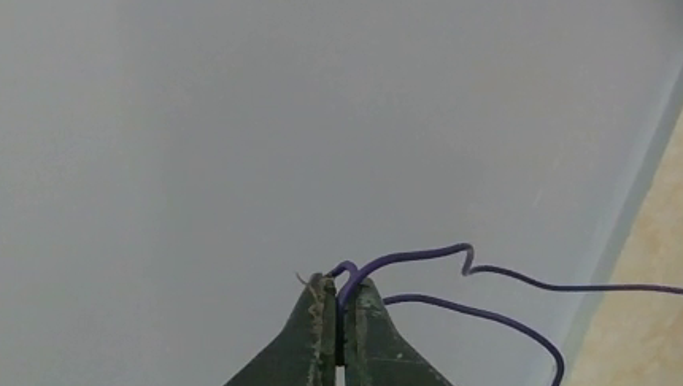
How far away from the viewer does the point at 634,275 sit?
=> 24.7 in
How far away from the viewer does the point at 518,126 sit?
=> 24.8 in
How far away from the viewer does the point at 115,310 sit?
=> 17.7 in
